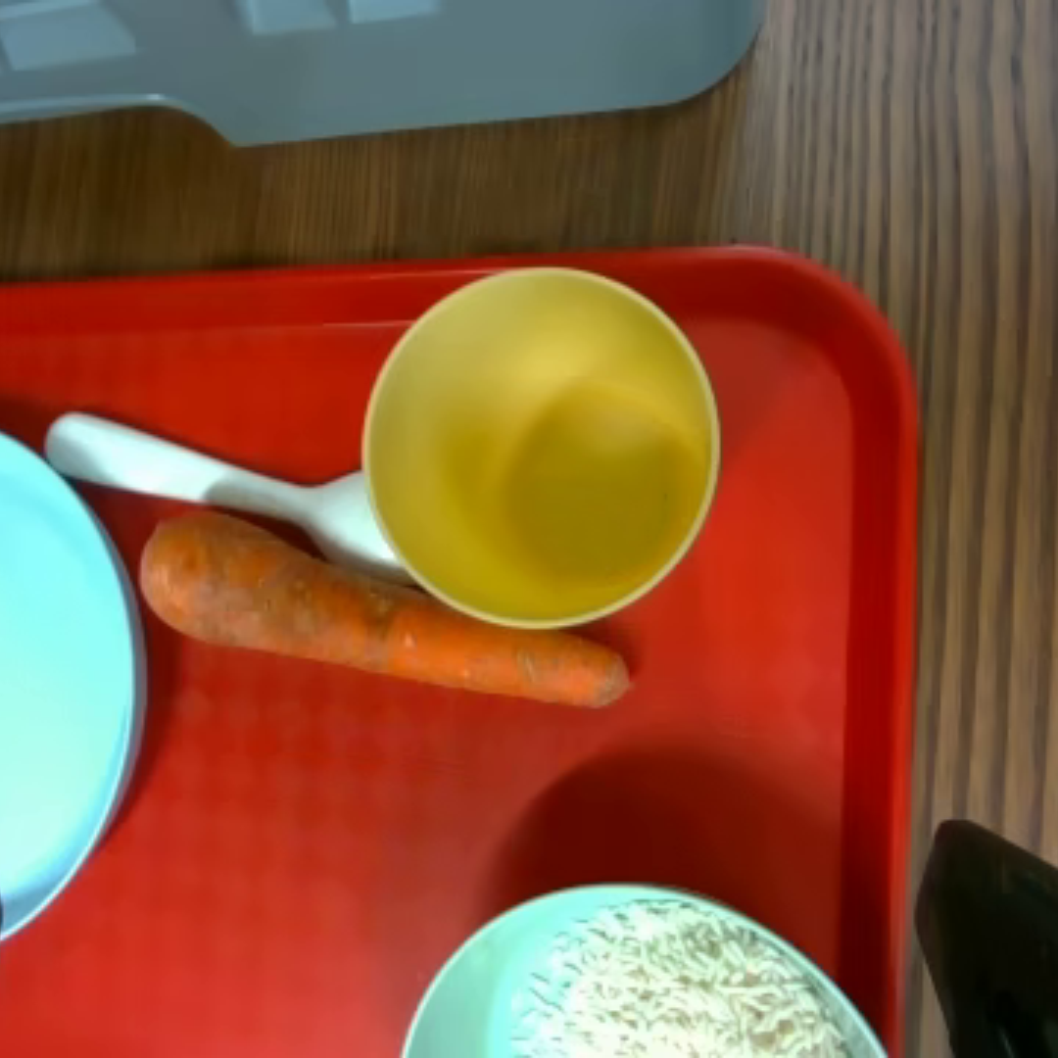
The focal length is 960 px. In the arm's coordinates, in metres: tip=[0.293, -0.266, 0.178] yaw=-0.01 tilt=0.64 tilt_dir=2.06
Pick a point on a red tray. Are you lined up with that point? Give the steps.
Red tray: pixel (357, 806)
Spot straight below the gripper: (679, 715)
Error right in the picture ≈ -0.098 m
Error up in the picture ≈ -0.031 m
Picture right, in the arm's axes = (cos(yaw), sin(yaw)) = (cos(-0.01), sin(-0.01)) = (1.000, -0.010)
Picture up, in the arm's axes = (-sin(yaw), cos(yaw)) = (0.010, 1.000)
Move = error right * picture right + error up * picture up = -0.098 * (1.000, -0.010) + (-0.031) * (0.010, 1.000) = (-0.098, -0.030) m
Target = tip + move = (0.293, -0.266) + (-0.098, -0.030) = (0.195, -0.296) m
Distance to move = sqrt((-0.098)^2 + (-0.030)^2) = 0.102 m
Lined up (within 0.02 m)? 0.102 >= 0.02, so no
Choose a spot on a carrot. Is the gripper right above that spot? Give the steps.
Carrot: pixel (245, 592)
Spot straight below the gripper: (679, 715)
Error right in the picture ≈ -0.115 m
Error up in the picture ≈ 0.033 m
Picture right, in the arm's axes = (cos(yaw), sin(yaw)) = (cos(-0.01), sin(-0.01)) = (1.000, -0.010)
Picture up, in the arm's axes = (-sin(yaw), cos(yaw)) = (0.010, 1.000)
Move = error right * picture right + error up * picture up = -0.115 * (1.000, -0.010) + 0.033 * (0.010, 1.000) = (-0.115, 0.034) m
Target = tip + move = (0.293, -0.266) + (-0.115, 0.034) = (0.178, -0.232) m
Distance to move = sqrt((-0.115)^2 + 0.034^2) = 0.120 m
Lined up (within 0.02 m)? 0.120 >= 0.02, so no
